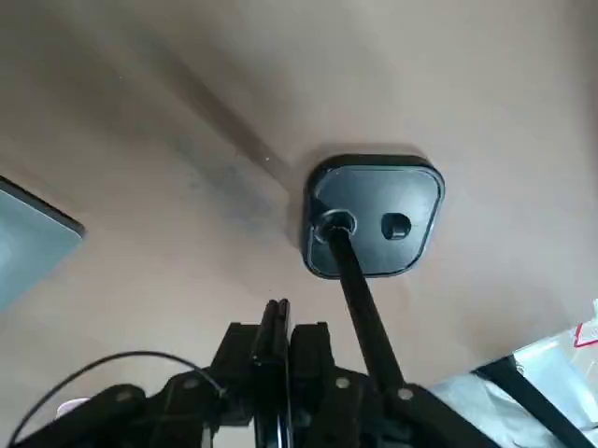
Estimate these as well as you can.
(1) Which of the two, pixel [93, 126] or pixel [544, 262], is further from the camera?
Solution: pixel [544, 262]
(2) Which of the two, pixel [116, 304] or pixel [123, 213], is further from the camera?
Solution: pixel [116, 304]
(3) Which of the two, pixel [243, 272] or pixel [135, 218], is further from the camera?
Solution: pixel [243, 272]
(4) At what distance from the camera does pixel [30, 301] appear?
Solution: 14.0 inches
